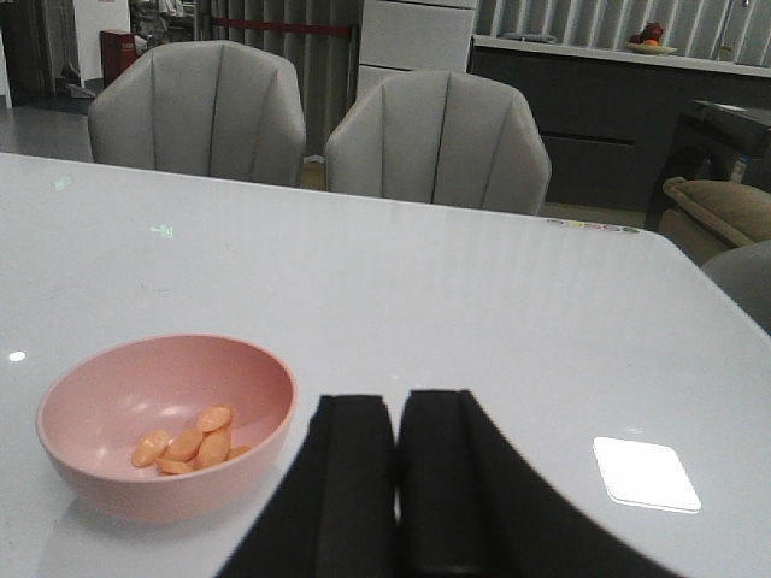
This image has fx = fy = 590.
How far back from the lens is the pink bowl at x=142, y=385, in millimetres?
398
will need to grip the pink bowl at x=142, y=385, how wide is it
I need it in millimetres.
136
